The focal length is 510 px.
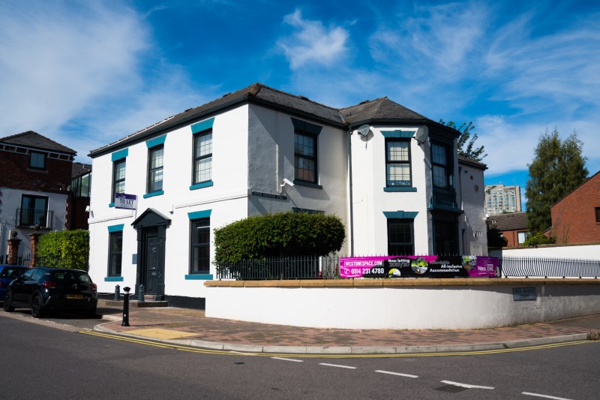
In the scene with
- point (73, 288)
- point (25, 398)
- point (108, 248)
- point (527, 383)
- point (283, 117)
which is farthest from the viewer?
point (108, 248)

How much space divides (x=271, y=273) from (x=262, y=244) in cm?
87

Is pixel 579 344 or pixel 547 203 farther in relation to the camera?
pixel 547 203

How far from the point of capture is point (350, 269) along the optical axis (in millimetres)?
14055

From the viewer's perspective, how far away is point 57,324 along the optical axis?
533 inches

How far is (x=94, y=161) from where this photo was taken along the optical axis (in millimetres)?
24516

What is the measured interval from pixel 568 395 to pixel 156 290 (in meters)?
16.0

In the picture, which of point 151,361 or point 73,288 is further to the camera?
point 73,288

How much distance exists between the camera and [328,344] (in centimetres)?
1030

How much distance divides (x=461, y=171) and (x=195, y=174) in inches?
471

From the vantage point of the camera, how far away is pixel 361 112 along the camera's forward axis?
21.3 m

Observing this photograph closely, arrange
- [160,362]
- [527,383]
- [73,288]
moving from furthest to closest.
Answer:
[73,288]
[160,362]
[527,383]

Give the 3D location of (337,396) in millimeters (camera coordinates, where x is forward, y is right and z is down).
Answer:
(6180, 450, 2380)

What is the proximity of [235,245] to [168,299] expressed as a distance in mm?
5281

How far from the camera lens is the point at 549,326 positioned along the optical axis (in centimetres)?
1391

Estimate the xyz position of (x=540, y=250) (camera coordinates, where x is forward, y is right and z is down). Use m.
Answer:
(26.55, 12.51, 2.61)

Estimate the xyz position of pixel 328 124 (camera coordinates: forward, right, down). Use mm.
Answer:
(19828, 1093, -2915)

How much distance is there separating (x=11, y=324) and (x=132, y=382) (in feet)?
27.0

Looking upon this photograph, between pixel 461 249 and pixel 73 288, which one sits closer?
pixel 73 288

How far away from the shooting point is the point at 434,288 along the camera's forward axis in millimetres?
12781

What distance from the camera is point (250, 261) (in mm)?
14883

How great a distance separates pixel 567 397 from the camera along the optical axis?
6.19 meters

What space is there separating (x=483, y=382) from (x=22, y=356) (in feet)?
24.1
